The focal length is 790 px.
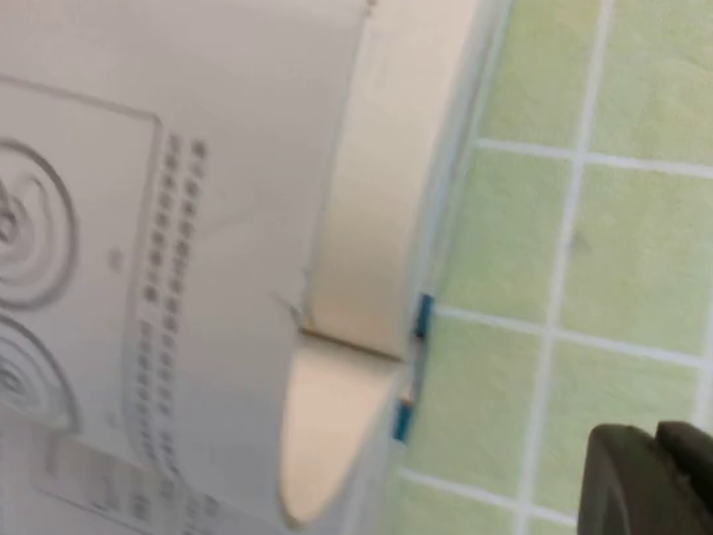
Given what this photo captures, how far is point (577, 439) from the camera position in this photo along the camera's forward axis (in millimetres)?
238

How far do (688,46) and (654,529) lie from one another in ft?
0.678

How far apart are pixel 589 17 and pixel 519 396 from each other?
11.9 centimetres

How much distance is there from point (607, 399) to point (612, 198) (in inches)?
2.43

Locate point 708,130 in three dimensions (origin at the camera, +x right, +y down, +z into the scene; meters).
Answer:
(0.105, -0.041, 0.244)

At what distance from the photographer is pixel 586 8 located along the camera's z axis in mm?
250

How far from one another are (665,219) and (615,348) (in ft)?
0.136

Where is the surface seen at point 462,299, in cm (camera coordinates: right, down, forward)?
(3.3, 1.0, 25.0)

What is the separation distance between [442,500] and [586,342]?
0.066 m

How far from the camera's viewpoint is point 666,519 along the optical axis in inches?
3.14

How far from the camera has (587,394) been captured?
0.793 ft

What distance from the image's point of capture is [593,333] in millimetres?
247

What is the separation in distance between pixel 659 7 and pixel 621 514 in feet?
0.687

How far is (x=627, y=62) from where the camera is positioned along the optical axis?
252mm

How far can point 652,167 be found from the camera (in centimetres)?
24.7

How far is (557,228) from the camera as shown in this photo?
0.826 ft

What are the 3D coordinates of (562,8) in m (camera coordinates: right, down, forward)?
(0.062, -0.078, 0.247)

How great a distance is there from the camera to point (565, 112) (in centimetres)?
25.2
